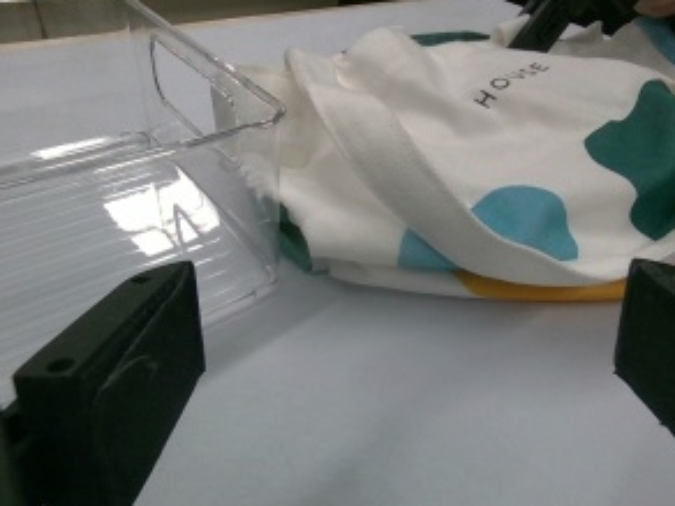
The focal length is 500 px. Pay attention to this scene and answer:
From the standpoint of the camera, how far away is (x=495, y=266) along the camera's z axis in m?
0.180

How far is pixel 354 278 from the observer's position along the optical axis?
8.08 inches

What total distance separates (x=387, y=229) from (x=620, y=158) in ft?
0.399

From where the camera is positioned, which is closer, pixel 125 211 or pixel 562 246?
pixel 125 211

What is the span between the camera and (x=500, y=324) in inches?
8.13

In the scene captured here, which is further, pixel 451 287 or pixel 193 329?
pixel 451 287

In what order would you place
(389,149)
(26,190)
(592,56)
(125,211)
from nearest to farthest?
(26,190) → (125,211) → (389,149) → (592,56)

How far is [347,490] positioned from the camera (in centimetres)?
15.2

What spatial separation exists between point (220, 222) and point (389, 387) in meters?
0.083

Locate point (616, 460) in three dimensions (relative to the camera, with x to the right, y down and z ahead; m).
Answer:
(0.095, 0.071, 0.165)

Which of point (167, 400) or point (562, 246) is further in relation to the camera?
point (562, 246)

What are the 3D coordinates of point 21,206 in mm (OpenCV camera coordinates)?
(-79, -12, 129)

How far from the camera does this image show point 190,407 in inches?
6.64

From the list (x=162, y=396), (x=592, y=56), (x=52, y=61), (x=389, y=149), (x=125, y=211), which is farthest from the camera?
(x=592, y=56)

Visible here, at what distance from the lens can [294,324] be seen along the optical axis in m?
0.199

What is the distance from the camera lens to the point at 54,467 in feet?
0.213

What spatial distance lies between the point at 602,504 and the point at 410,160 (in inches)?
5.03

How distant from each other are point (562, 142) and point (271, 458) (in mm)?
188

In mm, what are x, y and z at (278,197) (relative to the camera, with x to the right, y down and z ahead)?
(-21, -20, 183)

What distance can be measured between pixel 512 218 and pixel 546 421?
78 mm

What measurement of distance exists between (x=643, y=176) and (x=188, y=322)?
211 millimetres

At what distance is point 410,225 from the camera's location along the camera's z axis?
0.594 feet

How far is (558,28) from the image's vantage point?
32.8cm
